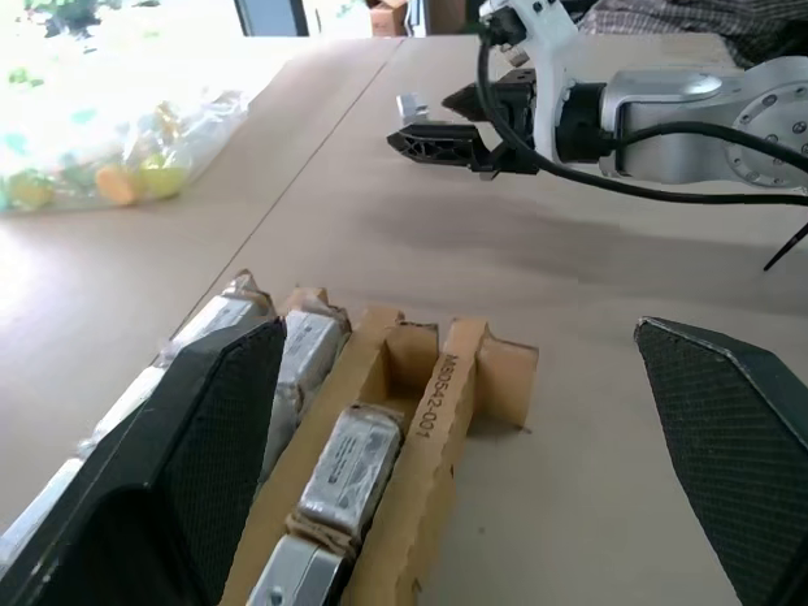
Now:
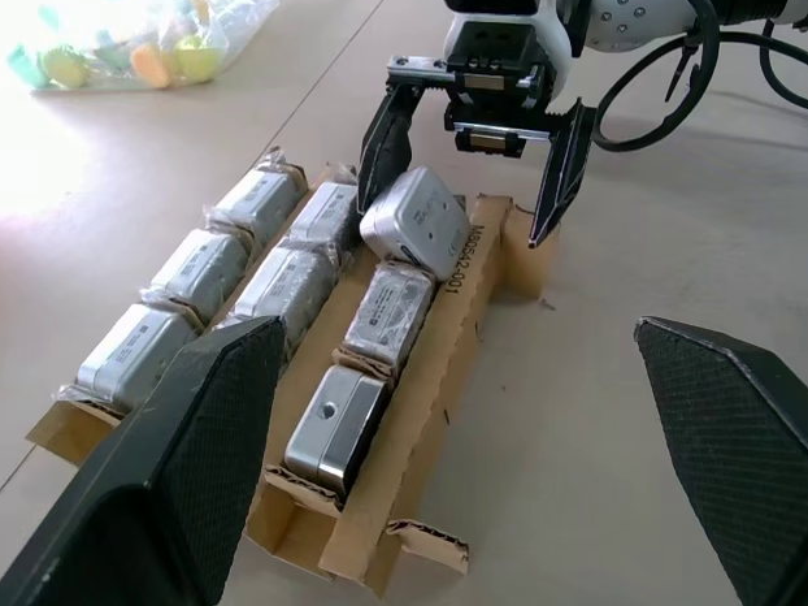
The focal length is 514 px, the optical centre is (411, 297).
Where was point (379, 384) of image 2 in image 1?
[336, 560]
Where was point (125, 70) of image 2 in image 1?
[89, 190]
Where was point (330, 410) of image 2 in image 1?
[277, 597]
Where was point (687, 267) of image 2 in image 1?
hidden
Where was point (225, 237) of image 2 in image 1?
hidden
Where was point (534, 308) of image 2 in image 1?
[516, 438]
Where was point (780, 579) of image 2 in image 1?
on the gripper
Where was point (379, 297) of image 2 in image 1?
[341, 448]
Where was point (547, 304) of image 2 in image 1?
[527, 433]
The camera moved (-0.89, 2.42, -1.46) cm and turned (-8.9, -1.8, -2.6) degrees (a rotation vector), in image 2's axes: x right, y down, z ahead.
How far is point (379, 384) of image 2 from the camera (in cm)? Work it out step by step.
In image 1: (336, 560)
Lens distortion: small
With the camera's turn undone = (336, 560) rotated by (8.9, 1.8, 2.6) degrees = (347, 462)
Shift in y = 462 - 384 = 78 px
Pixels from centre = 462 - 297 = 165 px
Depth = (focal length * move down - pixels from centre * move ahead) / shift = (514 * 2.42 - 165 * (-1.46)) / 78 = (1243.88 - (-240.9)) / 78 = 1484.78 / 78 = 19.0 cm
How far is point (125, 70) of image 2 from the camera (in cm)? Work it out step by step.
In image 1: (89, 190)
Lens distortion: small
With the camera's turn undone = (89, 190) rotated by (8.9, 1.8, 2.6) degrees = (103, 91)
Shift in x = 103 - 125 = -22 px
Pixels from centre = 103 - 411 = -308 px
Depth = (focal length * move right - pixels from centre * move ahead) / shift = (514 * (-0.89) - (-308) * (-1.46)) / (-22) = (-457.46 - 449.68) / (-22) = -907.14 / (-22) = 41.2 cm
